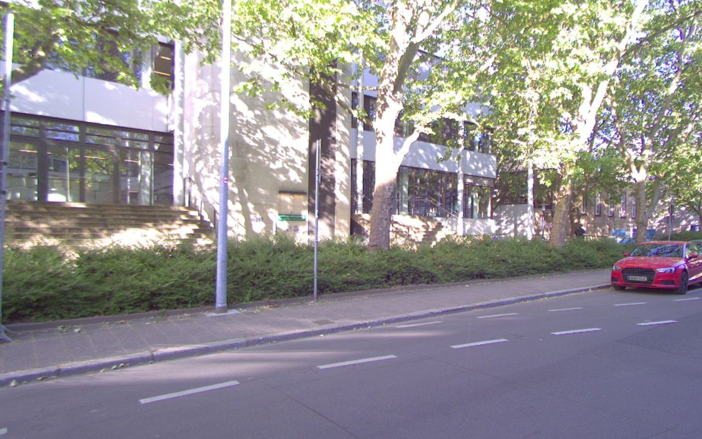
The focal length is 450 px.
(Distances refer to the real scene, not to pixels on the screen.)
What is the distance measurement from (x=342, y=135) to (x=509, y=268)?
9.45 metres

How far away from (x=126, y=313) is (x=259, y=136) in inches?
435

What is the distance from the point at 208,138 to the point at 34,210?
19.0 feet

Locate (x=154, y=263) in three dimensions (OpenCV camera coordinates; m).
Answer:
(-3.64, 0.78, 8.62)

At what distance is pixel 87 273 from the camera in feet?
27.1

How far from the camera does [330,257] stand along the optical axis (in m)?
10.5

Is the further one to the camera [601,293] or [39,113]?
[39,113]

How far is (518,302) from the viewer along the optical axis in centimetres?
1023

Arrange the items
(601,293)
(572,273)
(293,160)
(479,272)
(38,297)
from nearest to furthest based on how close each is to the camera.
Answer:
(38,297) < (601,293) < (479,272) < (572,273) < (293,160)

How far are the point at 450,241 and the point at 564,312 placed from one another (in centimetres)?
584

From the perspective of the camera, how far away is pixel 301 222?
18.5 m

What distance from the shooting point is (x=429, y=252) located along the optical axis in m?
13.4

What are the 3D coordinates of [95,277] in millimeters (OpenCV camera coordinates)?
(-4282, 946, 7819)

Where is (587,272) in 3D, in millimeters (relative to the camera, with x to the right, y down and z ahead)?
(8583, 1845, 15828)

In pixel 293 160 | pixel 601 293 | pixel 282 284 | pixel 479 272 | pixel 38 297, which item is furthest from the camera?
pixel 293 160

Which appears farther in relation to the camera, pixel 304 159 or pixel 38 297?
pixel 304 159

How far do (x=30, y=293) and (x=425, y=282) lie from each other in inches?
321

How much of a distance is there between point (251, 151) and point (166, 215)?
3781mm

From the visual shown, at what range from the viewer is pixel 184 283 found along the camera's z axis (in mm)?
8278

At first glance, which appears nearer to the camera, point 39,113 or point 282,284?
point 282,284

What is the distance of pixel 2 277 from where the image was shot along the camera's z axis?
6844 millimetres

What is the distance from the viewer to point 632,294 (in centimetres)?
1131

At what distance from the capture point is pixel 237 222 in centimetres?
1408
